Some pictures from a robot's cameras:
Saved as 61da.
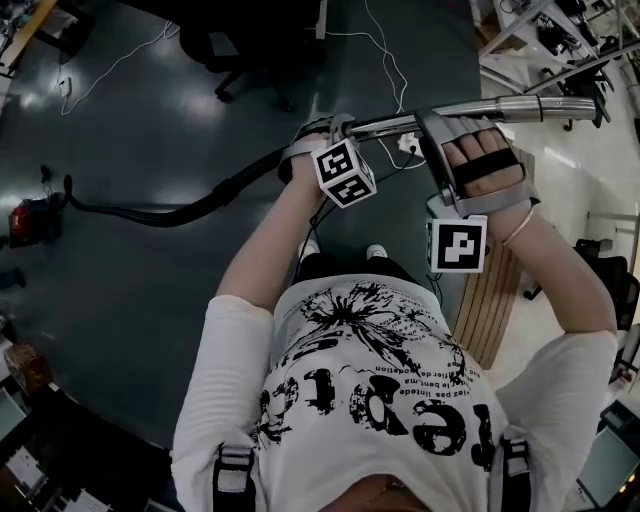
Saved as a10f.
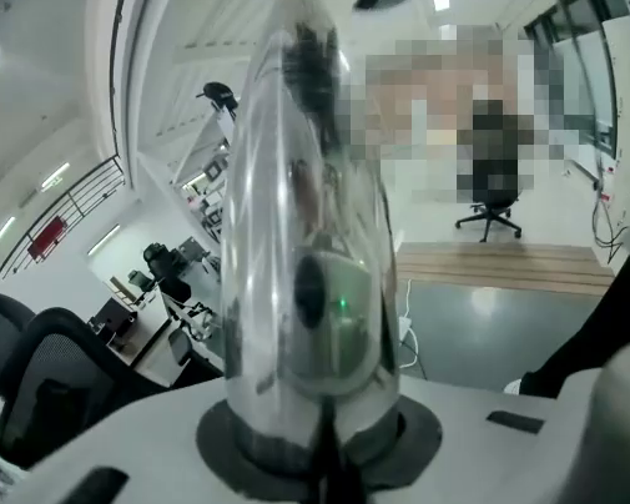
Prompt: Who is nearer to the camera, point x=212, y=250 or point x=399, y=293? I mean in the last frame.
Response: Point x=399, y=293

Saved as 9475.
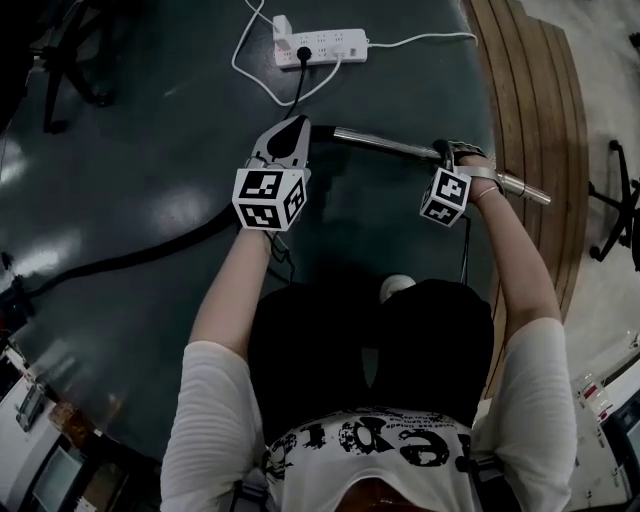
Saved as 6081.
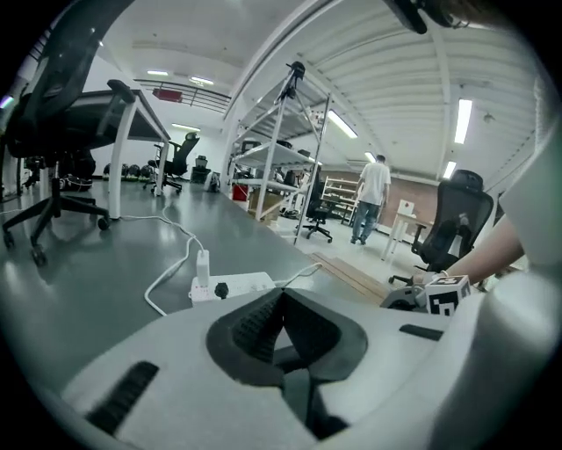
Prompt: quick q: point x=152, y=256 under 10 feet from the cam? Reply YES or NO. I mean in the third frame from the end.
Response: YES

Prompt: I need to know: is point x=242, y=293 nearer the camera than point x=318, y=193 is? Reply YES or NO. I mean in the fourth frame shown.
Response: YES

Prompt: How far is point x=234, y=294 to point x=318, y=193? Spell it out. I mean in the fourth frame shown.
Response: Seven feet

